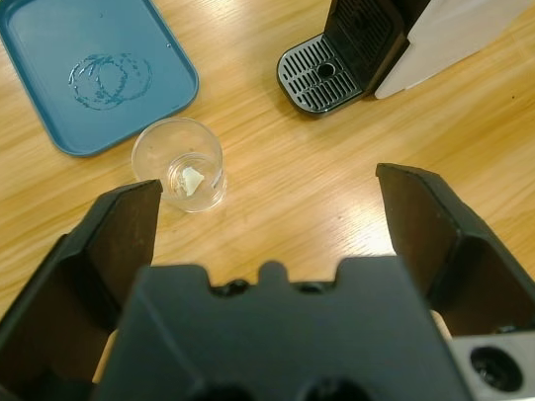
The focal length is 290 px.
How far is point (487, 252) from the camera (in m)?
0.07
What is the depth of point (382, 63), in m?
0.28
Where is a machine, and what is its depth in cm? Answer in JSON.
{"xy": [412, 10], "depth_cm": 21.9}
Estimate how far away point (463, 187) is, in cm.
33.6
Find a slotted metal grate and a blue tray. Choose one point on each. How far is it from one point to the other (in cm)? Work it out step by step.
Slotted metal grate: pixel (313, 75), depth ~ 32.5 cm
Blue tray: pixel (103, 67), depth ~ 33.5 cm
Difference across the image ~ 24.0 cm
Depth difference = 33.5 - 32.5 = 1.0 cm
Total distance = sqrt(difference across the image**2 + depth difference**2) = sqrt(24.0**2 + 1.0**2) = 24.0 cm
